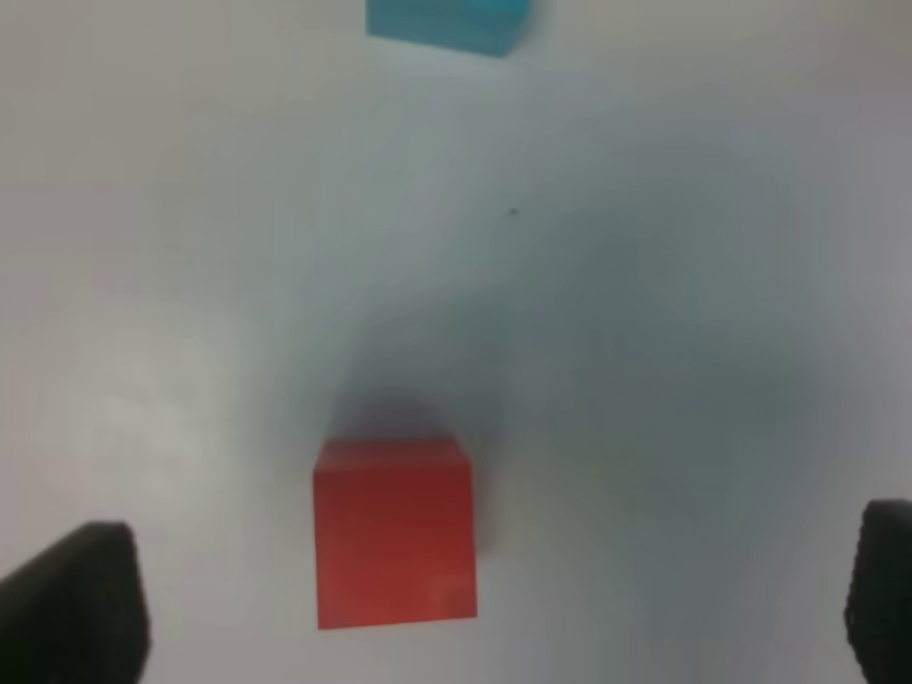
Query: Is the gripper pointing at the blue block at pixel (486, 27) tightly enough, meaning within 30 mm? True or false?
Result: False
